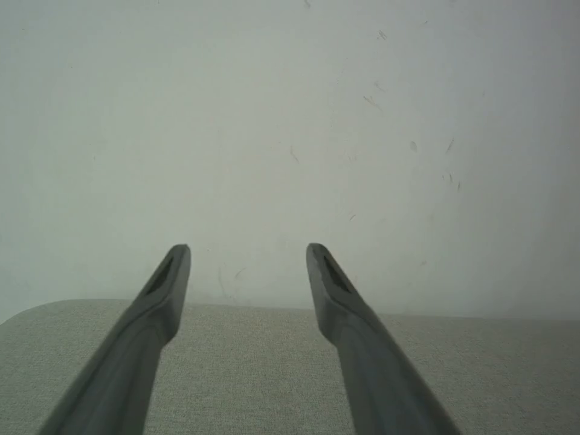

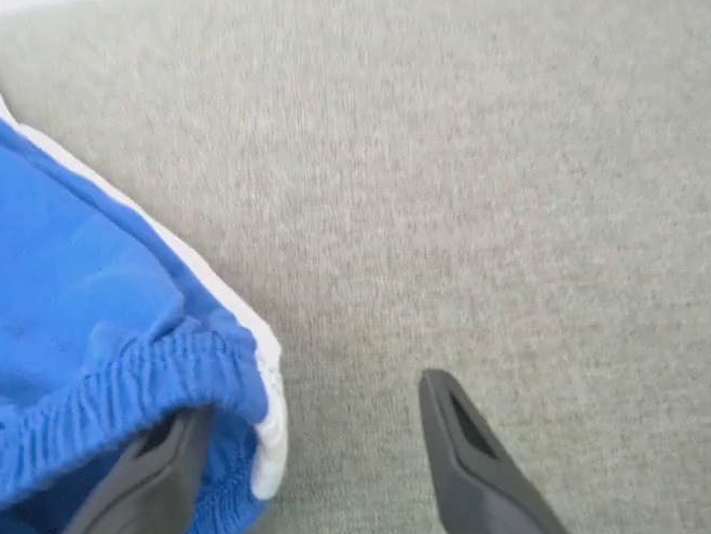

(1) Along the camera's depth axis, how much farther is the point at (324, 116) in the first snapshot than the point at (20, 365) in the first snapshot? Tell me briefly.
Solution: by 20 cm
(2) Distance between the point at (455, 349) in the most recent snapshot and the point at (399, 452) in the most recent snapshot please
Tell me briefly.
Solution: Looks like 4 cm.
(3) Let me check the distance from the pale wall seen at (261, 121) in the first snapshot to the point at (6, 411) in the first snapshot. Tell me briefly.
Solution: About 47 cm apart.
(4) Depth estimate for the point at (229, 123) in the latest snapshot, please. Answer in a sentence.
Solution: The point at (229, 123) in the latest snapshot sits about 23 cm away.
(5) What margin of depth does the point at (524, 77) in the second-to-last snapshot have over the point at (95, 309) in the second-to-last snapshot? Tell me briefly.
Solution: by 9 cm
